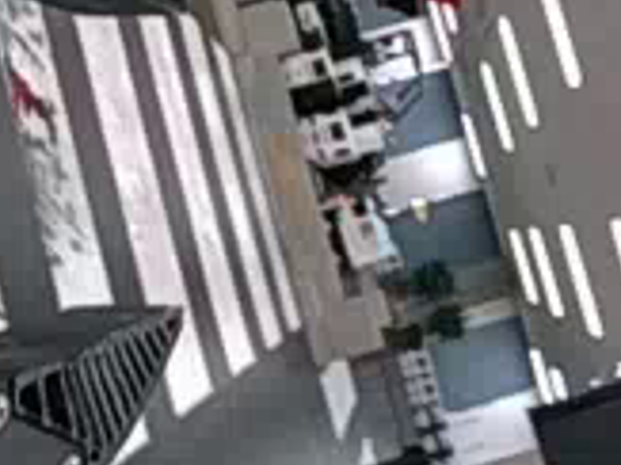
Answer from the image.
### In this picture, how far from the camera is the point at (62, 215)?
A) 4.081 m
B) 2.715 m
B

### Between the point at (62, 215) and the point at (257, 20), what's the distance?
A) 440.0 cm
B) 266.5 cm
A

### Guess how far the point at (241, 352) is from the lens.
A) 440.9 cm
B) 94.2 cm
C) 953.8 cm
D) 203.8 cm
A

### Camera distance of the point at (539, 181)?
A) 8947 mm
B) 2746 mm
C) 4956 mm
A

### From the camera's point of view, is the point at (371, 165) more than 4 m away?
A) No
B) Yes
B

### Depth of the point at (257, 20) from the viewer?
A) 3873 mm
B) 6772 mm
B

